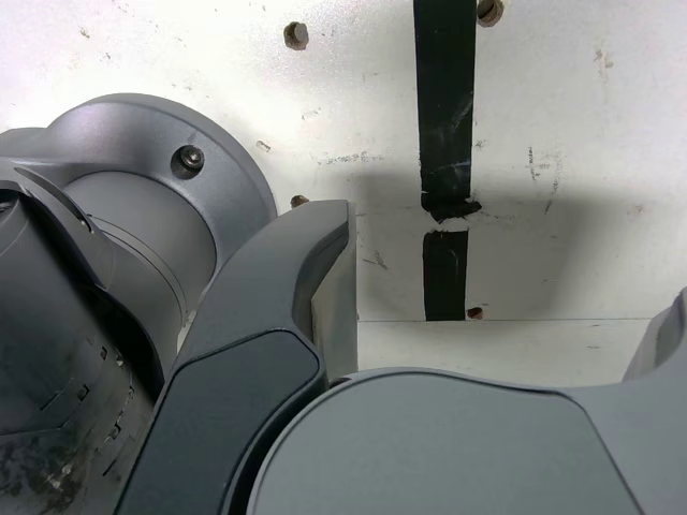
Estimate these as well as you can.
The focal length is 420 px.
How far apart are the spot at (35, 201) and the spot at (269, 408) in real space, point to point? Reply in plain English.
I get 2.7 inches.
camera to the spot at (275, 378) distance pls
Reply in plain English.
That's 2.7 inches.
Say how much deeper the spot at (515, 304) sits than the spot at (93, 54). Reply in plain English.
Depth difference is 2.0 inches.
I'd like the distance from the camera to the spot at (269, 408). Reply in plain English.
The camera is 2.5 inches from the spot at (269, 408).
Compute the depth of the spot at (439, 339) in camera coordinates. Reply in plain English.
About 8.5 inches.
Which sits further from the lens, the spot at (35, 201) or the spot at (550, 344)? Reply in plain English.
Probably the spot at (550, 344).
